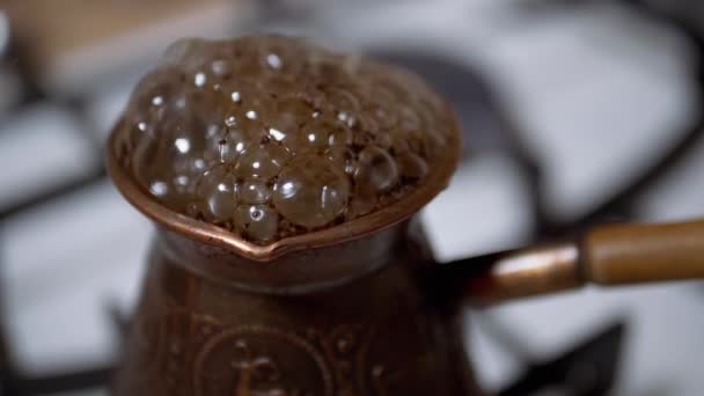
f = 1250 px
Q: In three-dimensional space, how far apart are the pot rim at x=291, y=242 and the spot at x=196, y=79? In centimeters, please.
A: 5 centimetres
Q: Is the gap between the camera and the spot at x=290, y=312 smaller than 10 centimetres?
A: No
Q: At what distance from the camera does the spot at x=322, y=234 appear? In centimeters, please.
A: 26 centimetres
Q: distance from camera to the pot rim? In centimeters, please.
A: 25 centimetres
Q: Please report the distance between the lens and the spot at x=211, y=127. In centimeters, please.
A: 27 centimetres
